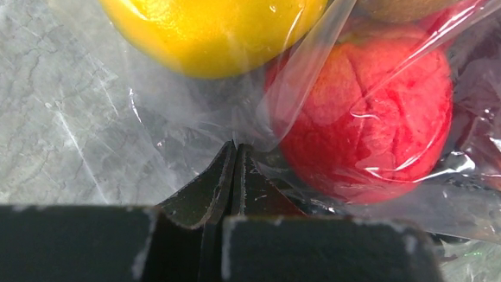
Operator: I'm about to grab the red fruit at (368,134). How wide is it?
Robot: 0.051 m
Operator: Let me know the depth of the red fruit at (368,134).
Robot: 0.113 m
